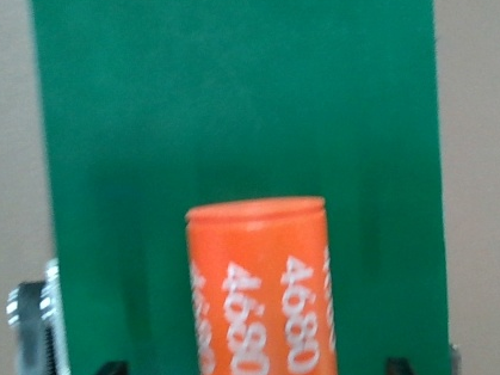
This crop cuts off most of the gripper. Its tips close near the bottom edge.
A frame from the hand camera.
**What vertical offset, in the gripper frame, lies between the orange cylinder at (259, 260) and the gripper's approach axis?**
4.7cm up

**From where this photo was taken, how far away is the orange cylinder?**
13.2cm

